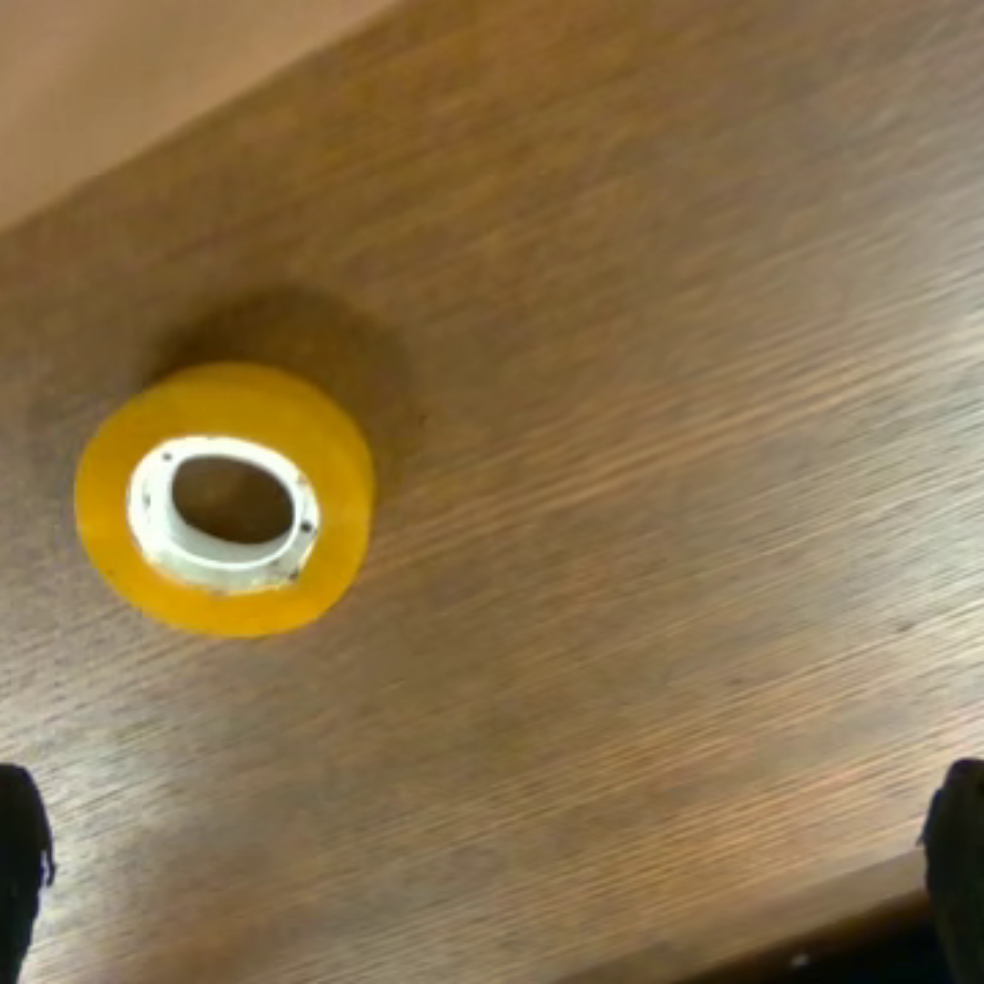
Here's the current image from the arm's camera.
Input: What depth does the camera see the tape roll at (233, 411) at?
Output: Its depth is about 16.9 cm.
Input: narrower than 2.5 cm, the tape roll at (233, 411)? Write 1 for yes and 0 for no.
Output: 0
